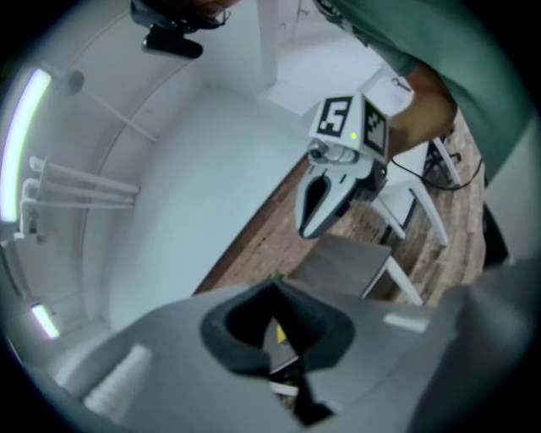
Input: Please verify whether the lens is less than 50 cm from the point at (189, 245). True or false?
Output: false
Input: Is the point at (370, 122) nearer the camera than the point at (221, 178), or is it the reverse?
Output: The point at (370, 122) sits closer.
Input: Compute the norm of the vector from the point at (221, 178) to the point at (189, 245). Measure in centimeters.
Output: 71.3 cm or so.
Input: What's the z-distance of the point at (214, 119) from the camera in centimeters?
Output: 115.5 cm or so.
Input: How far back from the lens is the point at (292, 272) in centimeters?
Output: Estimated at 120.1 cm.
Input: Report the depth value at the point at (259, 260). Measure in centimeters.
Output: I'd say 122.7 cm.
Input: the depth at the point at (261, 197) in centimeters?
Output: It's 110.0 cm away.
